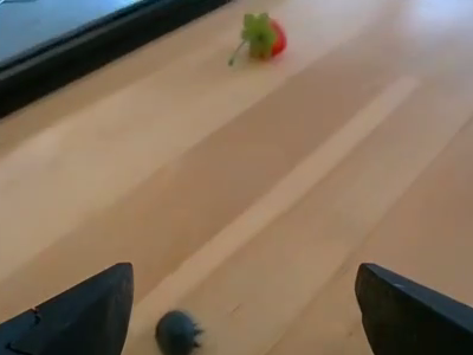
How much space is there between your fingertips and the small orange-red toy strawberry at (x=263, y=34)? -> approximately 17.5 centimeters
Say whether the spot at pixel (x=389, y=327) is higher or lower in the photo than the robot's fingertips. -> lower
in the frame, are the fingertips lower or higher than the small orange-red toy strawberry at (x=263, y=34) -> lower
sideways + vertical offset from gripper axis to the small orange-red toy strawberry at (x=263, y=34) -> 1.9 centimeters to the right, then 8.0 centimeters up
